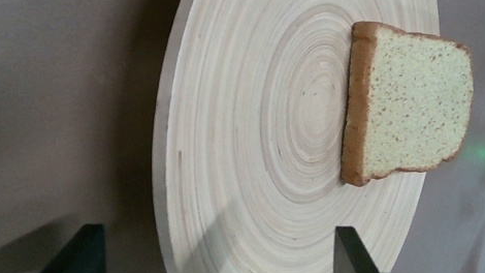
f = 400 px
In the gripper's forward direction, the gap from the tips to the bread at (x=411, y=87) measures 0.141 metres.
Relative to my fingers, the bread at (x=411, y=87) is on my right.
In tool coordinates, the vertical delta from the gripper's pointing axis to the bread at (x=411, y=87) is 0.048 metres up.
